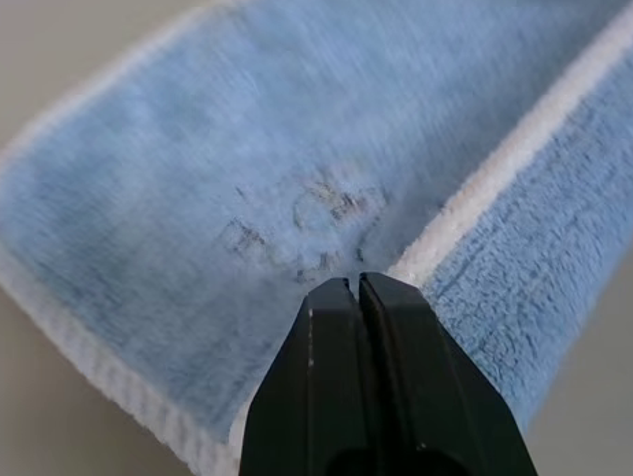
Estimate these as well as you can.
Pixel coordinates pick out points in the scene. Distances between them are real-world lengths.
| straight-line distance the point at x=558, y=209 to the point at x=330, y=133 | 6.3 centimeters |
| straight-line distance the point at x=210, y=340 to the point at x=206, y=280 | 1.5 centimeters |
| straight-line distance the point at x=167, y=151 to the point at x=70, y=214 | 3.0 centimeters |
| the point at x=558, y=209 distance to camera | 11.5 centimeters |
